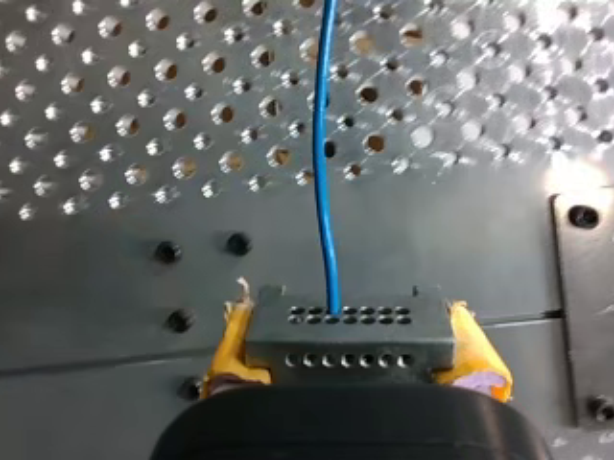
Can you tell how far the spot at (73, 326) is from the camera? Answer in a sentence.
The spot at (73, 326) lies at roughly 25.6 centimetres from the camera.
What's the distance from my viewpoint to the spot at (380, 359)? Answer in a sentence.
Seen from the camera, the spot at (380, 359) lies at a depth of 11.1 centimetres.
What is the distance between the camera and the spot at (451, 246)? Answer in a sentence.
The range from the camera to the spot at (451, 246) is 23.5 centimetres.
